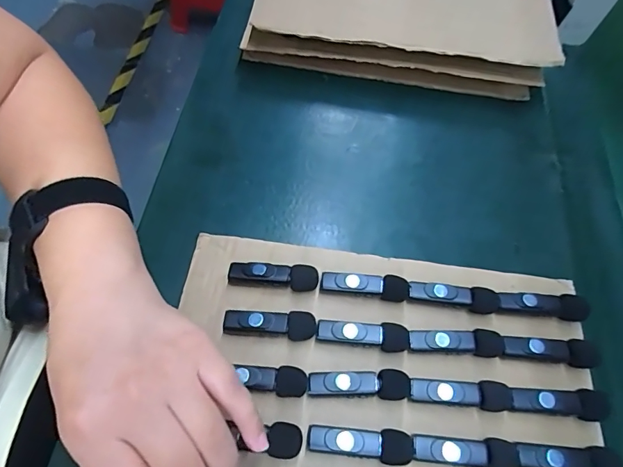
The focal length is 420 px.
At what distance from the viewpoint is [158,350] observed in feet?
0.711

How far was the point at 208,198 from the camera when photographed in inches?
13.93

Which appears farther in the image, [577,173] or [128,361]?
[577,173]

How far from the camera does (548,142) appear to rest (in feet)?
1.288

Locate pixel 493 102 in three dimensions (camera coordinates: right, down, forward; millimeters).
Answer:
(185, -134, 429)

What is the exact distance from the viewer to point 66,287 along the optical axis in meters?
0.243

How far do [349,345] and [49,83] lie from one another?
11.28 inches

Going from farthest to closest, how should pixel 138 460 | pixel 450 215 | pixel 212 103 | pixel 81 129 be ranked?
pixel 212 103, pixel 450 215, pixel 81 129, pixel 138 460

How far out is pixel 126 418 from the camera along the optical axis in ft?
0.642

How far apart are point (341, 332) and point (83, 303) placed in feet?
0.525

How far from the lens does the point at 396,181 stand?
37.6 centimetres

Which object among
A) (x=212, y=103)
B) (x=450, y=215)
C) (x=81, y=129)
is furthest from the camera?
(x=212, y=103)

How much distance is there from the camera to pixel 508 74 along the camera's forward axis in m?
0.397

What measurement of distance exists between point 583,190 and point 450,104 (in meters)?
0.148

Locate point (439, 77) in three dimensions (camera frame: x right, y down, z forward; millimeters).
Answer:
(126, -154, 415)

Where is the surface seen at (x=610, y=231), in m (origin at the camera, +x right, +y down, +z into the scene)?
(0.264, -0.002, 0.373)

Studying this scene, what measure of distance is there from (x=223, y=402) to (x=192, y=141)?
24.1 cm

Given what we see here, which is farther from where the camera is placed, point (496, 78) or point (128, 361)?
point (496, 78)

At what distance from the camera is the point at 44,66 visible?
306 mm

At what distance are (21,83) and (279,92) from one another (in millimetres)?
217

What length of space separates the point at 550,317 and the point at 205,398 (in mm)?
254

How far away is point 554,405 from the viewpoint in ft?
0.900

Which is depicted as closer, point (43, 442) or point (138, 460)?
point (138, 460)
